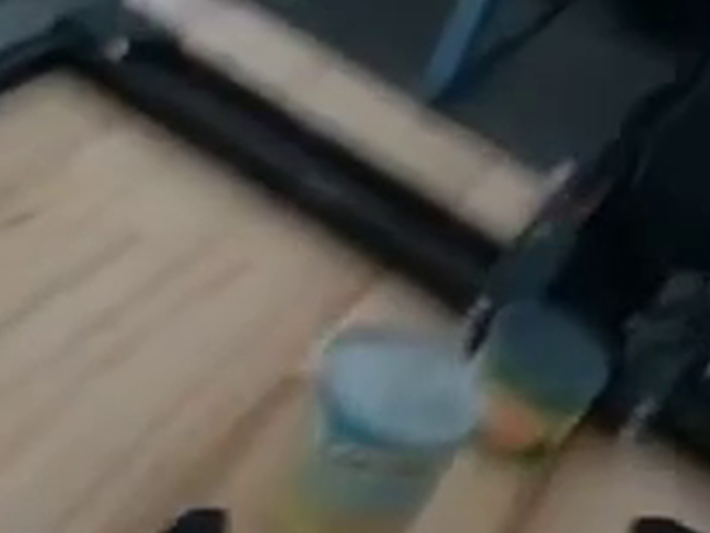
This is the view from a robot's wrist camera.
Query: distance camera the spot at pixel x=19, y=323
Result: 54.2 centimetres
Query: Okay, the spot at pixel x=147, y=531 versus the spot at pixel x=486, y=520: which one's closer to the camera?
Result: the spot at pixel x=147, y=531
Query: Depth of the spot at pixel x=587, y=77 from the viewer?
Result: 312.1 centimetres
